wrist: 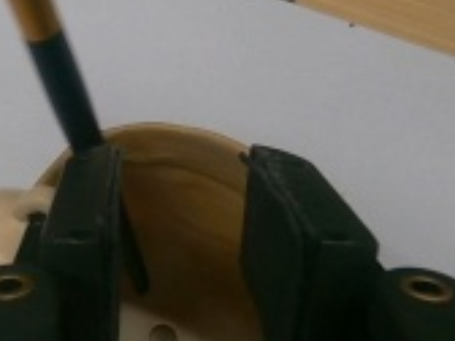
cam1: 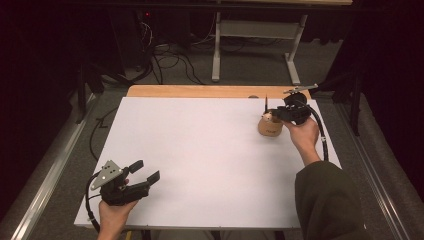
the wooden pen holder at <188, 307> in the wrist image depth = 18.3cm
